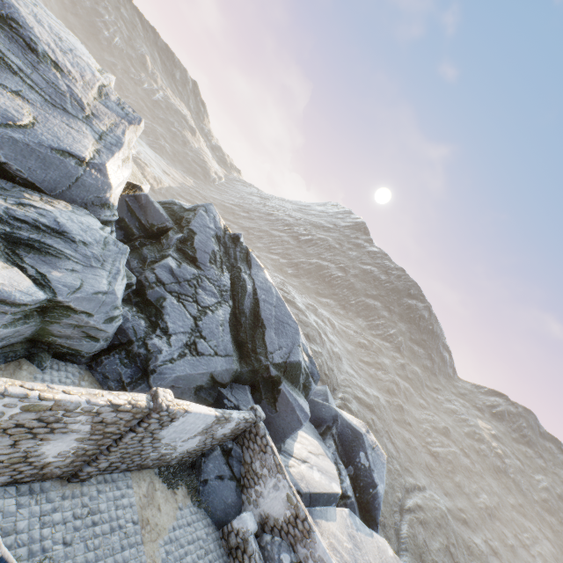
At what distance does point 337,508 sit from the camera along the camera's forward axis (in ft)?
45.9

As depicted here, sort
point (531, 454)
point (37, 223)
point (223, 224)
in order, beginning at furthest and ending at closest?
1. point (531, 454)
2. point (223, 224)
3. point (37, 223)

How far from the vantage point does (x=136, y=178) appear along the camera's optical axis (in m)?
17.8

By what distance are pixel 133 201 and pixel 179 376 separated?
430 inches

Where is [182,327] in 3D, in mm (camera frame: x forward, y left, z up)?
(12297, 4323, -2017)

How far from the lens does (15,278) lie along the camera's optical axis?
7559 millimetres

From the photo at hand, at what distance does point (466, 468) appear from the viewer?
51156 millimetres

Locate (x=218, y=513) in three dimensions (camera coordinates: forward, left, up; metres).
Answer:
(10.88, 2.43, -8.96)

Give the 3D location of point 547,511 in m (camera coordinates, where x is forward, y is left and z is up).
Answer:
(59.56, -56.31, -48.67)

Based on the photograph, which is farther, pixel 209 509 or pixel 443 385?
pixel 443 385

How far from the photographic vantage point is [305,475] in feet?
45.4

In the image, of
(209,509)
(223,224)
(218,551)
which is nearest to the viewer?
(218,551)

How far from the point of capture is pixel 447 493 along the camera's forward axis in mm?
41500

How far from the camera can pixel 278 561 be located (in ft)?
32.5

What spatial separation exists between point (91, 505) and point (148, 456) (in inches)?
70.1

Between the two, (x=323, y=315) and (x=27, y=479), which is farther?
(x=323, y=315)

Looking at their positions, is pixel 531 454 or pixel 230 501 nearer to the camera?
pixel 230 501

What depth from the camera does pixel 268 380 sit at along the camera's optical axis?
15.3 meters

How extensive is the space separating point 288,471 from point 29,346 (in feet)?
38.2

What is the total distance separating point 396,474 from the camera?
3447 centimetres

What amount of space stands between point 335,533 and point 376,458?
7.74m

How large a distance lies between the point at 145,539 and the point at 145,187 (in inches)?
698

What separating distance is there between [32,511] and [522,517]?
76.8 meters
